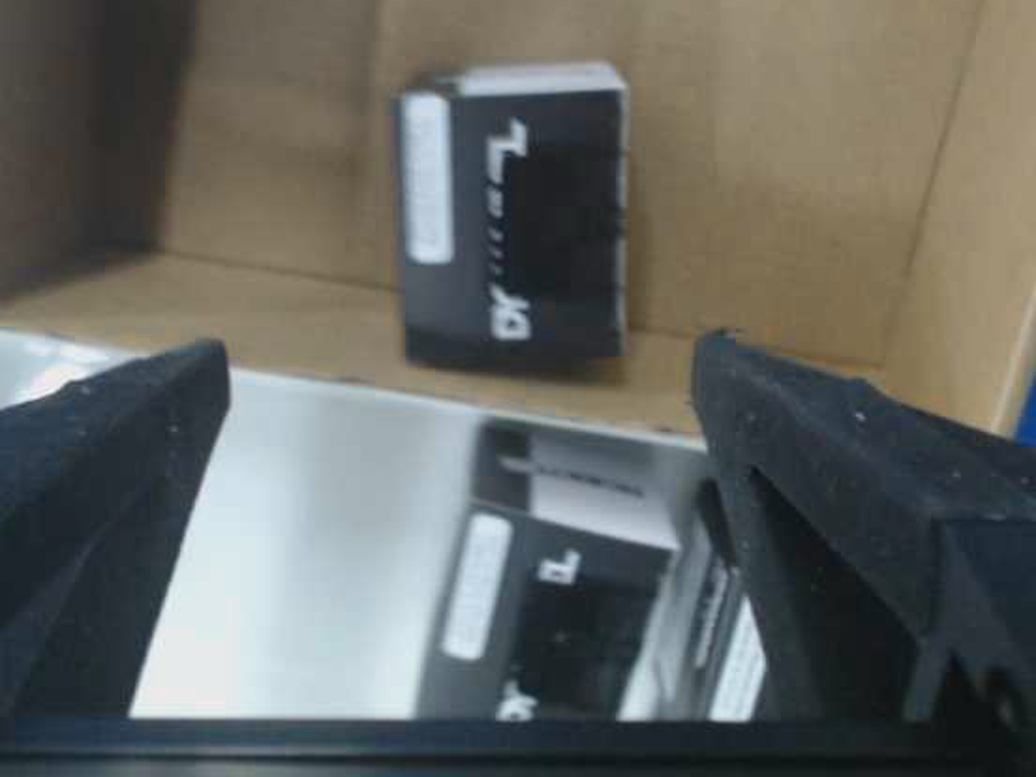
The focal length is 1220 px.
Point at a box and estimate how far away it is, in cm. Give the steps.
Location: (513, 218)
Edges: (398, 217), (625, 217)
Size in the image = 625 − 398 = 227 px
Physical size ≈ 4.6 cm
Distance = focal length × physical size ÷ size in the image = 1220 × 4.6 ÷ 227 = 24.7 cm
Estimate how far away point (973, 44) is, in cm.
28.1
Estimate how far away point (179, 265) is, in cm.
30.4
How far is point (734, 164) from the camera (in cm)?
29.4
